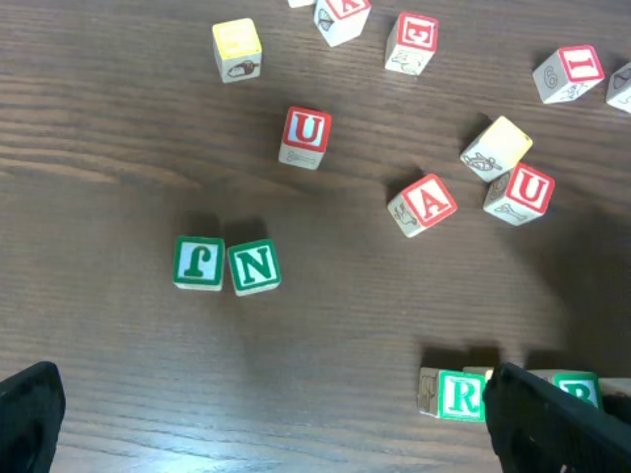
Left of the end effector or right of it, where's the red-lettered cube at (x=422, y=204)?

Right

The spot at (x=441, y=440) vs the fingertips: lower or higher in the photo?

Lower

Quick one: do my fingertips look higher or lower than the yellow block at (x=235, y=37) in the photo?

Lower

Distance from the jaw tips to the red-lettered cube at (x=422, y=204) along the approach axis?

20 cm

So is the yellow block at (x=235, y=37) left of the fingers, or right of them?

Left

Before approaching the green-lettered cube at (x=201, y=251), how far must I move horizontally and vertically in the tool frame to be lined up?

4 cm to the left / 5 cm down

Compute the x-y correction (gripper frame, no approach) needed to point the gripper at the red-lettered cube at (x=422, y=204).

10 cm to the right / 3 cm down

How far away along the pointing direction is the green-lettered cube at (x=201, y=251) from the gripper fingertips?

17 cm

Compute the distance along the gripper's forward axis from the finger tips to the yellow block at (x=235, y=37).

27 cm

